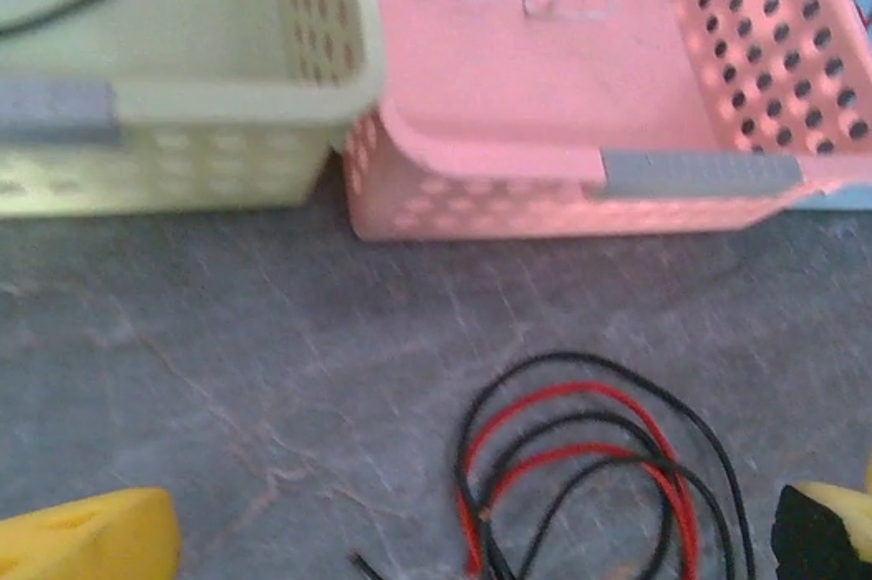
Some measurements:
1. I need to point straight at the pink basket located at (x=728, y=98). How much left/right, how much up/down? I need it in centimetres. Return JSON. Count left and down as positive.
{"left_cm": -12.6, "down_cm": -1.3}
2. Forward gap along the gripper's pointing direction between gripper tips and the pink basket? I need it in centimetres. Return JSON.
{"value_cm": 25.9}
